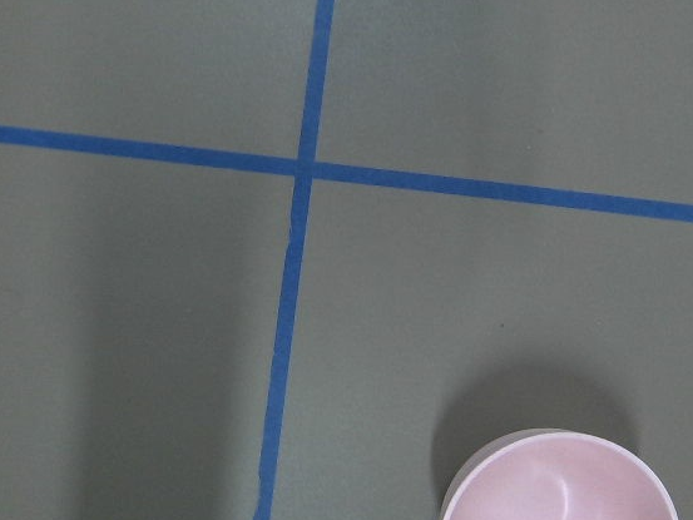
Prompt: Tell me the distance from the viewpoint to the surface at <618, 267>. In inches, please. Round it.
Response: 14

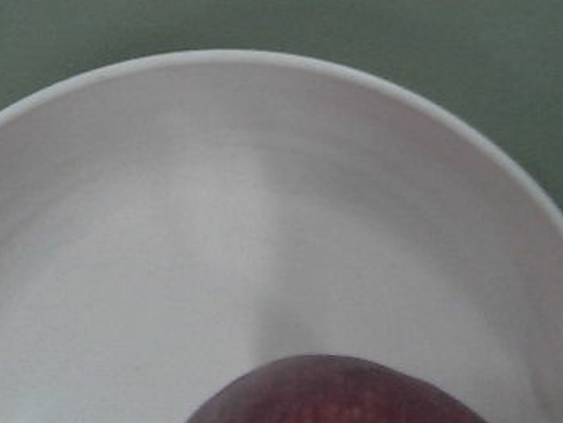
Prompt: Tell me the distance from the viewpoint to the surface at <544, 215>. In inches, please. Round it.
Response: 7

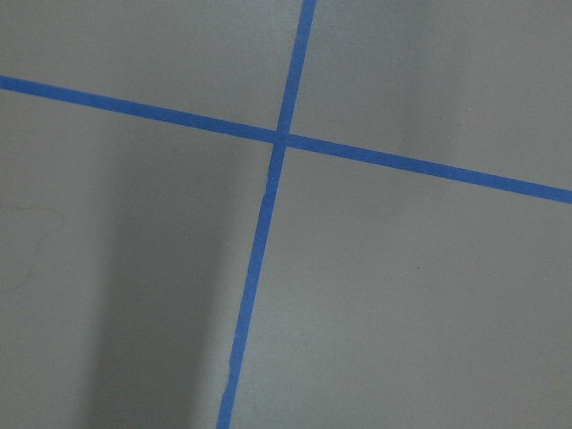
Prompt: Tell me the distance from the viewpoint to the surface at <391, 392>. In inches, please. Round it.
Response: 13

